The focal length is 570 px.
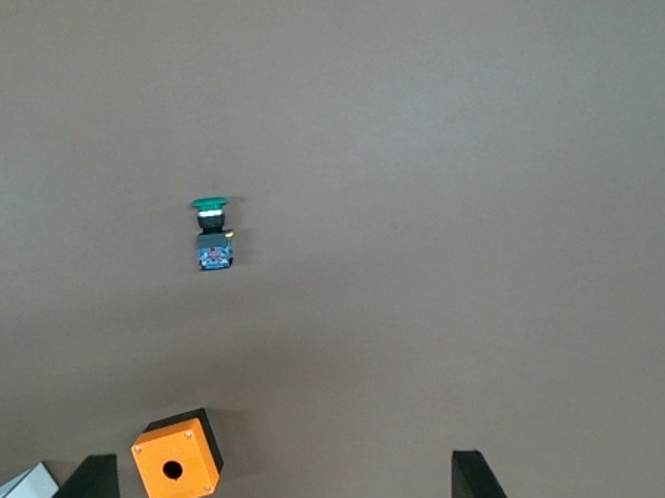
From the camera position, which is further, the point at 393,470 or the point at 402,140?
the point at 393,470

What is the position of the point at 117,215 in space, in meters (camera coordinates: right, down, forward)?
(-0.245, -0.038, 0.641)

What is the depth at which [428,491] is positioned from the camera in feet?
2.237

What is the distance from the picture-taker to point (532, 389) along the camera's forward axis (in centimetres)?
66.6

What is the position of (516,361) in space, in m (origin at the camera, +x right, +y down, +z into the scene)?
(0.215, 0.132, 0.662)

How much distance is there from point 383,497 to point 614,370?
0.313m

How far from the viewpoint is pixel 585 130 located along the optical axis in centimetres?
63.1

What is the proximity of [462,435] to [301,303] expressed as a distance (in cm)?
25.0

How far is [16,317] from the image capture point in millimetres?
654

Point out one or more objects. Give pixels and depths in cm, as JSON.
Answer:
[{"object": "orange cube", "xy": [177, 457], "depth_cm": 60.8}]

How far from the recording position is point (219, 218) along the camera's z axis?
0.617 metres

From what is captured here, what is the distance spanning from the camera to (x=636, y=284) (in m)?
0.652

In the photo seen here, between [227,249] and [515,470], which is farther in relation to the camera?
[515,470]

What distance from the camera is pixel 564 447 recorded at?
26.55 inches

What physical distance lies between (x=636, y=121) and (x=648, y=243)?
0.137m

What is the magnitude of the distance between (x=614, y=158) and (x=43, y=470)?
2.486ft

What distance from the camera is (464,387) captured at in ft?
2.185
